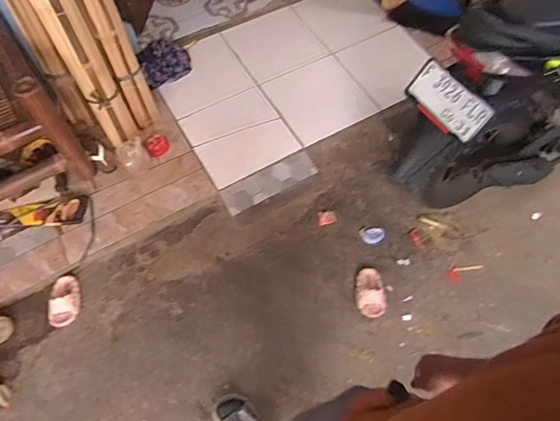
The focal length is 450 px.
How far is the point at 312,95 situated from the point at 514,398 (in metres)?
1.964

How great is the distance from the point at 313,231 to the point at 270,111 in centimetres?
63.7

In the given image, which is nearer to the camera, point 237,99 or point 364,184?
point 364,184

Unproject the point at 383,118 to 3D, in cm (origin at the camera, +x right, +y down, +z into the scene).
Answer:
(49.5, -44.1, 212.1)

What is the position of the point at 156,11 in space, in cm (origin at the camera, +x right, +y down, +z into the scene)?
(-66.0, -107.0, 241.3)

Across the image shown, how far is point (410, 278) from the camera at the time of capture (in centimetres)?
173.0

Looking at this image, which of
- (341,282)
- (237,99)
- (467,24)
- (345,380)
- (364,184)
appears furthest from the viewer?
(237,99)

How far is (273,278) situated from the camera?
171.8cm

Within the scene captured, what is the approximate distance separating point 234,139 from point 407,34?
46.58 inches

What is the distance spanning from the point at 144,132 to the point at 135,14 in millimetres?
759

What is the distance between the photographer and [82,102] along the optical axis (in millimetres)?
1909

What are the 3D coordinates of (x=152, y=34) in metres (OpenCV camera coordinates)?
(-0.627, -0.863, 2.211)

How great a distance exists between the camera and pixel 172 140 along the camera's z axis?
6.320ft

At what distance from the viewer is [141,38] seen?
2.230 metres

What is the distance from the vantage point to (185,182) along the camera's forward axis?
187.9 centimetres

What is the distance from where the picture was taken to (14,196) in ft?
5.938

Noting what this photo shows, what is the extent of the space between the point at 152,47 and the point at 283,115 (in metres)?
0.731

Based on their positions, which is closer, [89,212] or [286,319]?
[286,319]

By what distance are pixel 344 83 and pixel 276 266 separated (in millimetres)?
987

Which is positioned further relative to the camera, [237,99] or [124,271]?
[237,99]

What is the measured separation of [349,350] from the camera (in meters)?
1.576

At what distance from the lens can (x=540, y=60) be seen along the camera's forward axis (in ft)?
3.908

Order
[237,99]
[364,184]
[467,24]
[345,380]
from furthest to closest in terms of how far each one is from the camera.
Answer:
[237,99] > [364,184] > [345,380] > [467,24]
